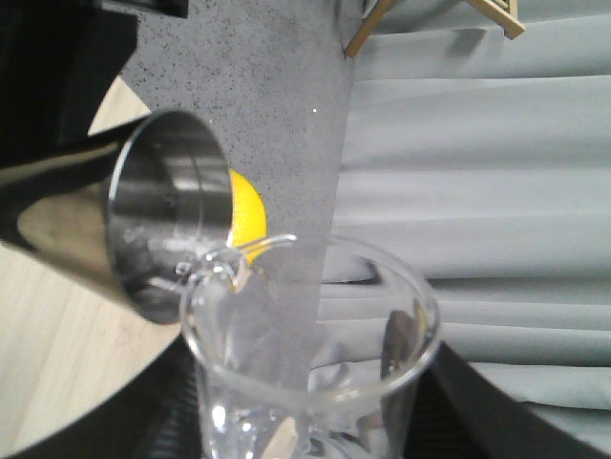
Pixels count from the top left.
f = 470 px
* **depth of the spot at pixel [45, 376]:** 221 millimetres
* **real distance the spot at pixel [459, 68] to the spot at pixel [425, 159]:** 170 millimetres
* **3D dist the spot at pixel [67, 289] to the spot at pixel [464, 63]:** 718 millimetres
